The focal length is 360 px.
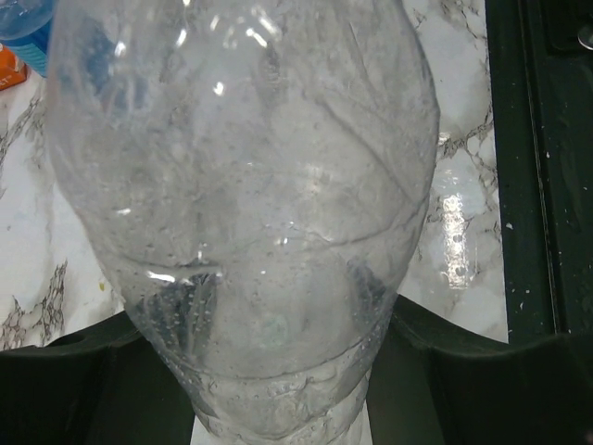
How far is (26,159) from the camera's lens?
0.38m

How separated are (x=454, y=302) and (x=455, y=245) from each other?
0.145 ft

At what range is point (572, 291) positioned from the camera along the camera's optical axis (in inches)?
10.21

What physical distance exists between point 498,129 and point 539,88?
0.178ft

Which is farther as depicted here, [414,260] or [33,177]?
[33,177]

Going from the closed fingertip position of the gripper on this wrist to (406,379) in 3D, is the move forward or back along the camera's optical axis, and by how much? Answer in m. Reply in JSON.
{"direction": "back", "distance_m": 0.075}

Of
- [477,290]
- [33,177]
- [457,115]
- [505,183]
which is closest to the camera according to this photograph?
[477,290]

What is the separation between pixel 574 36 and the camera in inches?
12.36

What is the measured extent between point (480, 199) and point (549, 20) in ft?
0.61

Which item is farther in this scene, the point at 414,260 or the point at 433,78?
the point at 433,78

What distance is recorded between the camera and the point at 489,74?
0.32 meters

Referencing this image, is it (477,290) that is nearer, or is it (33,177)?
(477,290)

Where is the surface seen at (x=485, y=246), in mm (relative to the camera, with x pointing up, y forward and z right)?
(-15, 277, 143)

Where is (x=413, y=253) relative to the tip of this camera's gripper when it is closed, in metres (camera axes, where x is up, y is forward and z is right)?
(-0.002, 0.138, 0.097)

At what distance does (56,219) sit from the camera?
0.35 metres

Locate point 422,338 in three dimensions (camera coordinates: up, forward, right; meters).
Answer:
(-0.023, 0.075, 0.026)

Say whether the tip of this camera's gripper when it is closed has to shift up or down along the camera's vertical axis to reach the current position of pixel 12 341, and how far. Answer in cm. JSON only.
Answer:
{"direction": "down", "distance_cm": 8.3}

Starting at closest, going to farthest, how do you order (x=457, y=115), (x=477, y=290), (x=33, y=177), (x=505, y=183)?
(x=477, y=290)
(x=505, y=183)
(x=457, y=115)
(x=33, y=177)

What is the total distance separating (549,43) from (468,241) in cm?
20.0

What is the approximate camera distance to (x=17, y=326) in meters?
0.32

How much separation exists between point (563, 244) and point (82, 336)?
0.31m

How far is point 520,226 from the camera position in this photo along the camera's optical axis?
280 mm

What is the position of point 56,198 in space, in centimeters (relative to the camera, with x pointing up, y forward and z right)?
(2.8, 35.8, -24.1)

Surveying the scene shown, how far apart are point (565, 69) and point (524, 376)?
14.77 inches

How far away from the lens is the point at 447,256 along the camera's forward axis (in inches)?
10.98

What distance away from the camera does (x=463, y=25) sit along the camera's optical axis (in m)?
0.34

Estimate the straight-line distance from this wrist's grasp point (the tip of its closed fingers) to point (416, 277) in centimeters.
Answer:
16.2
